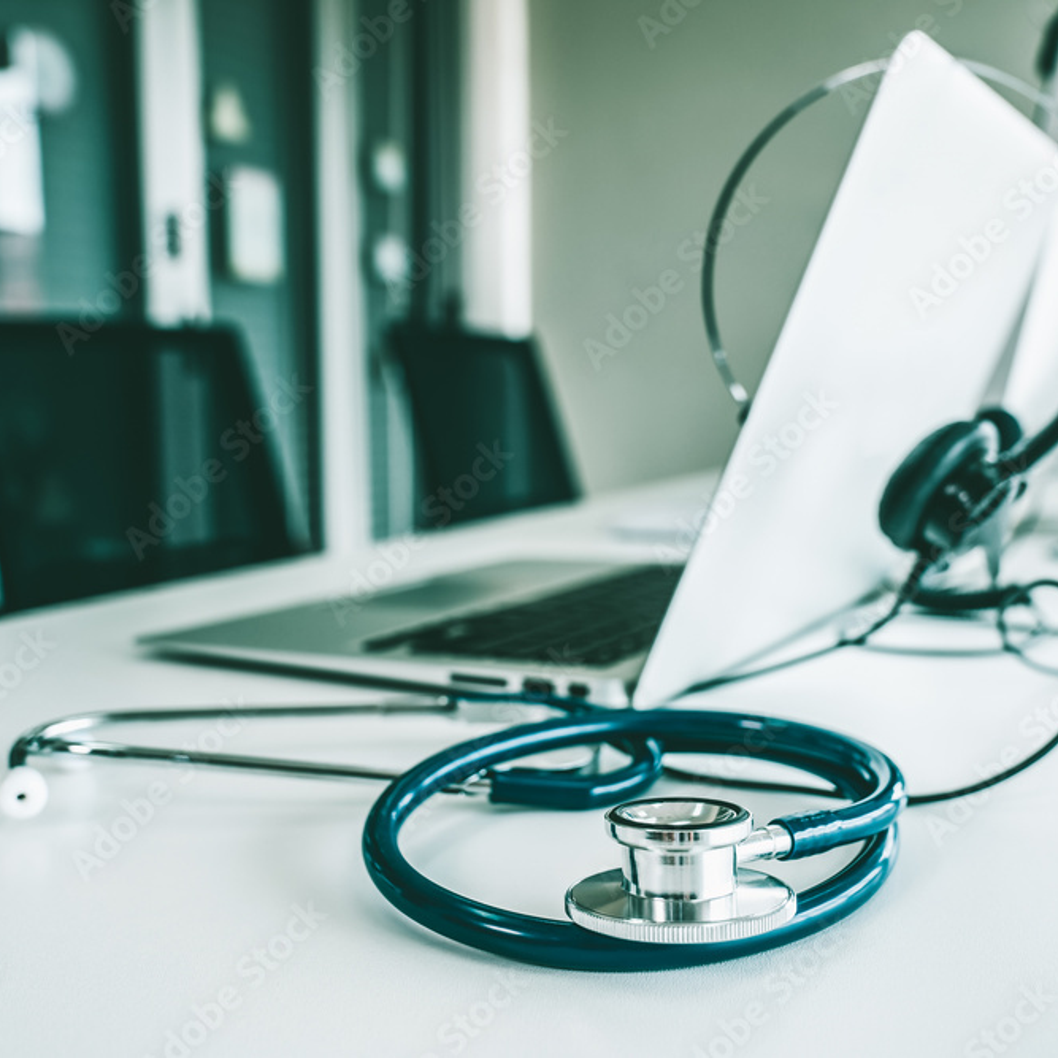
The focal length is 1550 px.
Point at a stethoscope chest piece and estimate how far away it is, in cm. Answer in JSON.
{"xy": [684, 876], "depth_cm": 30.2}
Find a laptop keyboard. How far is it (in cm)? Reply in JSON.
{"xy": [554, 624], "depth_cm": 56.4}
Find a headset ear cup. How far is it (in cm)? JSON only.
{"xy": [933, 484], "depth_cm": 46.1}
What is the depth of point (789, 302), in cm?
40.3
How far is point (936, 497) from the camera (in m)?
0.465
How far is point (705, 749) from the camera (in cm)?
42.0
